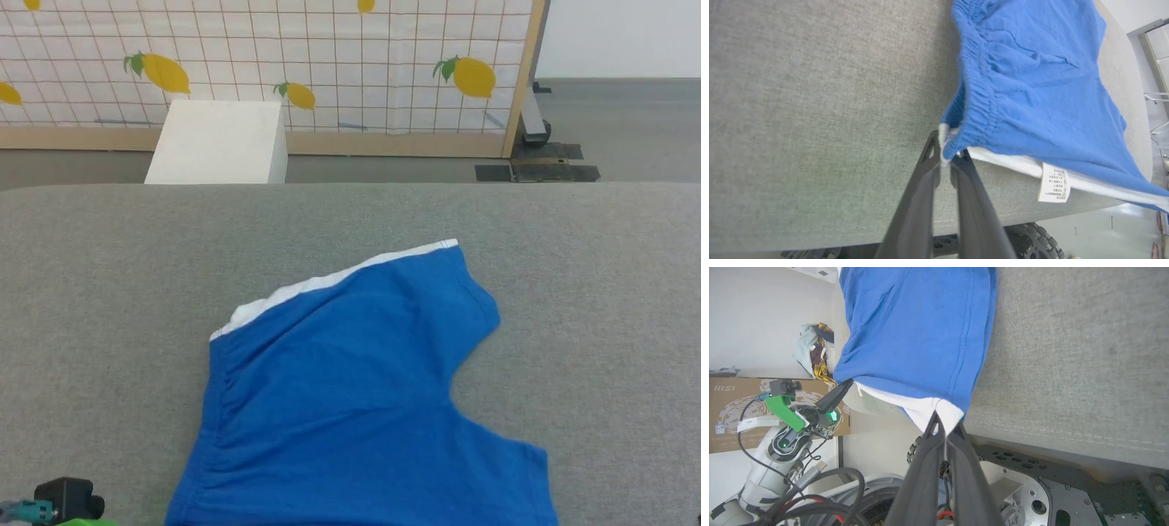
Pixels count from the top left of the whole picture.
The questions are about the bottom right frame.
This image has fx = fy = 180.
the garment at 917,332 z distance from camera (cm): 21.8
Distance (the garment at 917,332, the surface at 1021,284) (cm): 12.5
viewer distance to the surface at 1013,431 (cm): 14.8
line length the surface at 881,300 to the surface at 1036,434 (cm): 27.6
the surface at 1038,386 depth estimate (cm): 12.8
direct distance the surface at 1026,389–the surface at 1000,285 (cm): 8.5
